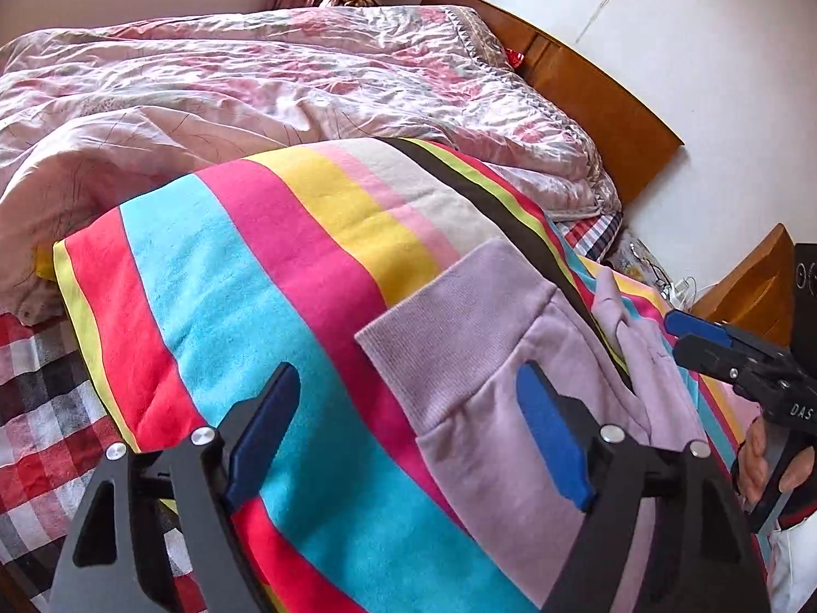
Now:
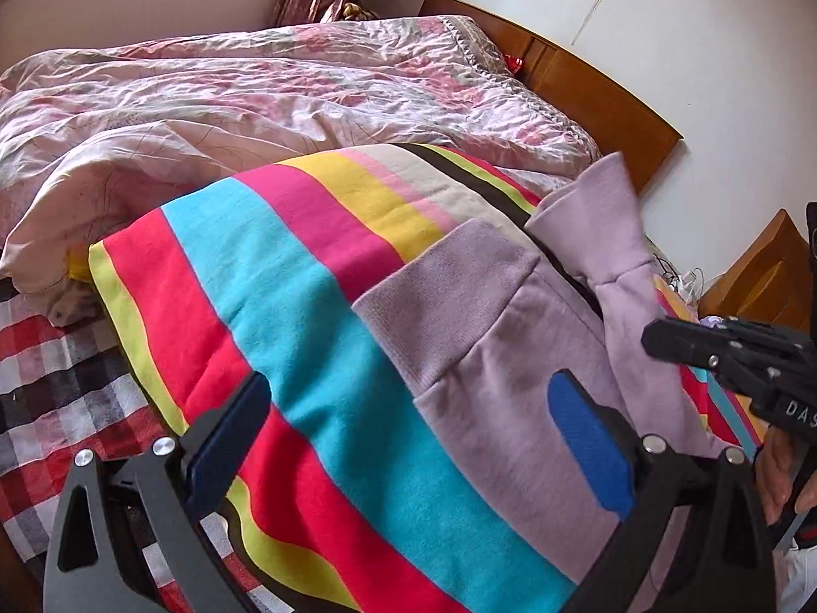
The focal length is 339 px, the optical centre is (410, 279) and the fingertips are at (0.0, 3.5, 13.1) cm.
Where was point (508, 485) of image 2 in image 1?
[509, 527]
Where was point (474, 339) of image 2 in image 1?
[487, 374]
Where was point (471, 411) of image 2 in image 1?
[477, 452]
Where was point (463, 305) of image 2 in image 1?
[478, 336]
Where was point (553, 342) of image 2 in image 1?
[569, 377]
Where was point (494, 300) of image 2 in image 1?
[510, 331]
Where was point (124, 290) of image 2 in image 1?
[82, 296]
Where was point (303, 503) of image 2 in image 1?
[258, 554]
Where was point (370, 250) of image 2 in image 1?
[335, 269]
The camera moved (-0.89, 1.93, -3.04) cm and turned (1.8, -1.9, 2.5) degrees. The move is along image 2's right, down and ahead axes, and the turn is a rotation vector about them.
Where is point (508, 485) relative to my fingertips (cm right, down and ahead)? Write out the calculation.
Same point in image 1: (509, 527)
Lens distortion: too large to triangulate
Depth ≈ 14.5 cm
Right of the camera ≈ 5.0 cm
Down from the camera ≈ 10.5 cm
Offset = (right, down, depth) - fingertips = (5.0, 10.5, 14.5) - (0.0, 3.5, 13.1) = (5.0, 7.0, 1.4) cm
Between the fingers? no
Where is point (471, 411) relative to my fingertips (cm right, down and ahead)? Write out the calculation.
Same point in image 1: (477, 452)
Lens distortion: too large to triangulate
Depth ≈ 16.2 cm
Right of the camera ≈ 3.1 cm
Down from the camera ≈ 6.8 cm
Offset = (right, down, depth) - fingertips = (3.1, 6.8, 16.2) - (0.0, 3.5, 13.1) = (3.1, 3.3, 3.1) cm
Between the fingers? no
